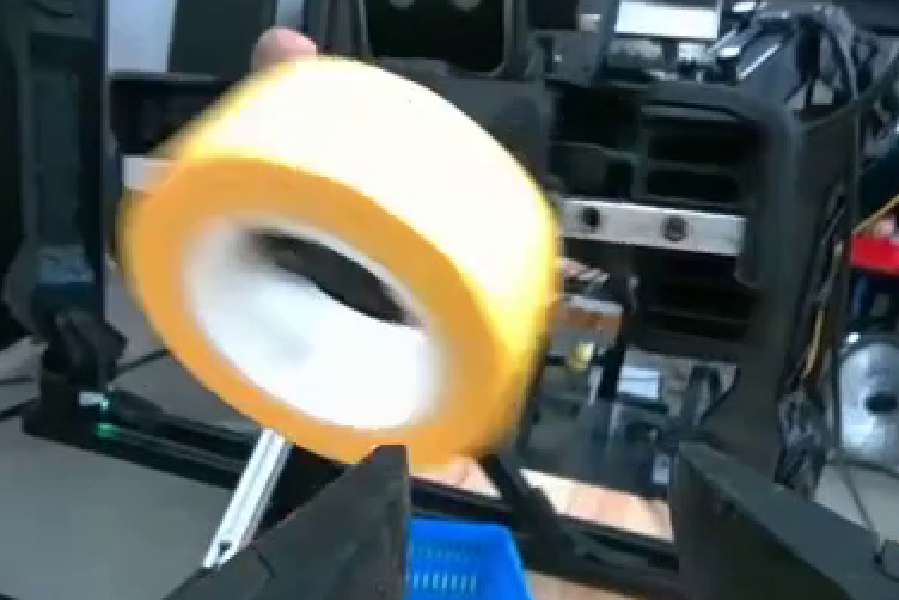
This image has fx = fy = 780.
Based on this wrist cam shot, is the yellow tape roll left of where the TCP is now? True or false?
true
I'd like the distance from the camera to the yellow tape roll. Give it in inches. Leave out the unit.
3.8
